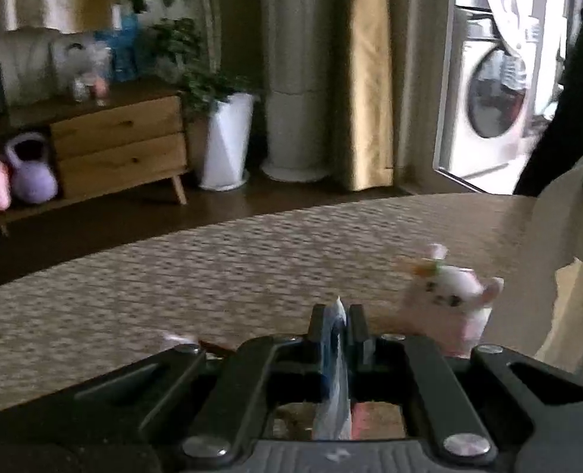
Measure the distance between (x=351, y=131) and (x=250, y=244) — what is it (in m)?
1.17

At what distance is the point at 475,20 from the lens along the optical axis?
1.65 m

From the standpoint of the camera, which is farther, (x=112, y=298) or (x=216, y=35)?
(x=216, y=35)

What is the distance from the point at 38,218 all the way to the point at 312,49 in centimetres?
133.6

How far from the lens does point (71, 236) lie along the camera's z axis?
158.6cm

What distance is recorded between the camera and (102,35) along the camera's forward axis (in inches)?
61.18

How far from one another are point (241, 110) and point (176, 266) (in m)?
1.26

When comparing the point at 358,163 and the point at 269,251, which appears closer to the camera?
the point at 269,251

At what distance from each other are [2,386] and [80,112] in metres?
1.25

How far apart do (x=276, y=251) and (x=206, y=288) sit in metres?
0.13

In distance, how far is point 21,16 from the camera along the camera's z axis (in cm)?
128.9

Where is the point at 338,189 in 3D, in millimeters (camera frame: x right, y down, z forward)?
(203, -204, 1911)

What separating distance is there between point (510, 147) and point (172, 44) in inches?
69.13

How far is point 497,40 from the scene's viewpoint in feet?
5.72

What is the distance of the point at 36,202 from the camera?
1.48 m

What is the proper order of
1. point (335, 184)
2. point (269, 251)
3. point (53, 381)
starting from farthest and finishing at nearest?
point (335, 184) > point (269, 251) > point (53, 381)

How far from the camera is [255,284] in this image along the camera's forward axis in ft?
1.95

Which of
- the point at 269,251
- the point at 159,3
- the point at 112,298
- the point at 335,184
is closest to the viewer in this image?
the point at 112,298

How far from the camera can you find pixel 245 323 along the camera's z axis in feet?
1.74

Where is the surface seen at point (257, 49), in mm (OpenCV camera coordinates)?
(-160, -801, 1799)

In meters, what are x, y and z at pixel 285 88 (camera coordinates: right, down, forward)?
(-0.030, -0.605, 1.767)

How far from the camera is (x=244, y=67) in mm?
1816

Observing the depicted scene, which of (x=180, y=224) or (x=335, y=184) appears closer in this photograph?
(x=180, y=224)
